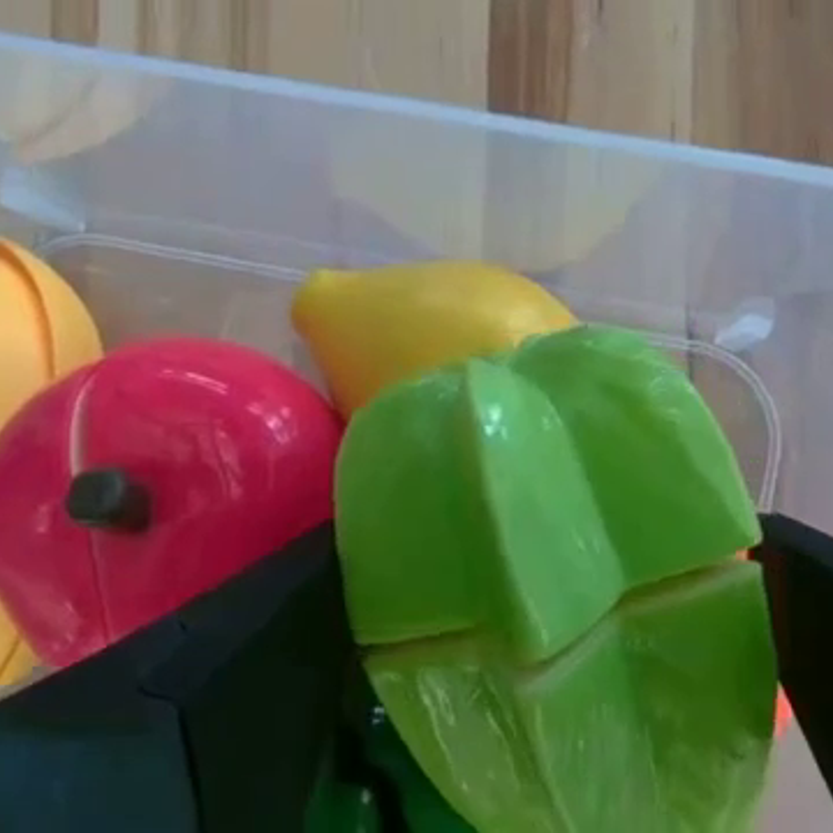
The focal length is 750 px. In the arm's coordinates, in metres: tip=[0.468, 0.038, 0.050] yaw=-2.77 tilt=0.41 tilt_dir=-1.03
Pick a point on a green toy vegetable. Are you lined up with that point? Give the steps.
Green toy vegetable: at (547, 556)
Where the gripper would land: (557, 547)
Offset right in the image ≈ -0.001 m
Offset up in the image ≈ 0.003 m
Image right, in the arm's axes = (cos(yaw), sin(yaw)) = (cos(-2.77), sin(-2.77)) = (-0.932, -0.363)
Image up, in the arm's axes = (-sin(yaw), cos(yaw)) = (0.363, -0.932)
Move = offset right × image right + offset up × image up = -0.001 × (-0.932, -0.363) + 0.003 × (0.363, -0.932) = (0.002, -0.002) m
Target = tip + move = (0.468, 0.038) + (0.002, -0.002) = (0.470, 0.036) m
Distance to move = √(0.002² + (-0.002)²) = 0.003 m
Lined up (within 0.02 m)? 0.003 < 0.02, so yes
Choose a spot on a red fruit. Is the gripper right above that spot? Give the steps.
Red fruit: at (142, 496)
Where the gripper would land: (557, 547)
Offset right in the image ≈ -0.057 m
Offset up in the image ≈ 0.007 m
Image right, in the arm's axes = (cos(yaw), sin(yaw)) = (cos(-2.77), sin(-2.77)) = (-0.932, -0.363)
Image up, in the arm's axes = (-sin(yaw), cos(yaw)) = (0.363, -0.932)
Move = offset right × image right + offset up × image up = -0.057 × (-0.932, -0.363) + 0.007 × (0.363, -0.932) = (0.056, 0.014) m
Target = tip + move = (0.468, 0.038) + (0.056, 0.014) = (0.524, 0.052) m
Distance to move = √(0.056² + 0.014²) = 0.058 m
Lined up (within 0.02 m)? 0.058 ≥ 0.02, so no
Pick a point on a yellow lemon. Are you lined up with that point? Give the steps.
Yellow lemon: at (419, 313)
Where the gripper would land: (557, 547)
Offset right in the image ≈ -0.021 m
Offset up in the image ≈ 0.035 m
Image right, in the arm's axes = (cos(yaw), sin(yaw)) = (cos(-2.77), sin(-2.77)) = (-0.932, -0.363)
Image up, in the arm's axes = (-sin(yaw), cos(yaw)) = (0.363, -0.932)
Move = offset right × image right + offset up × image up = -0.021 × (-0.932, -0.363) + 0.035 × (0.363, -0.932) = (0.032, -0.025) m
Target = tip + move = (0.468, 0.038) + (0.032, -0.025) = (0.500, 0.013) m
Distance to move = √(0.032² + (-0.025)²) = 0.041 m
Lined up (within 0.02 m)? 0.041 ≥ 0.02, so no
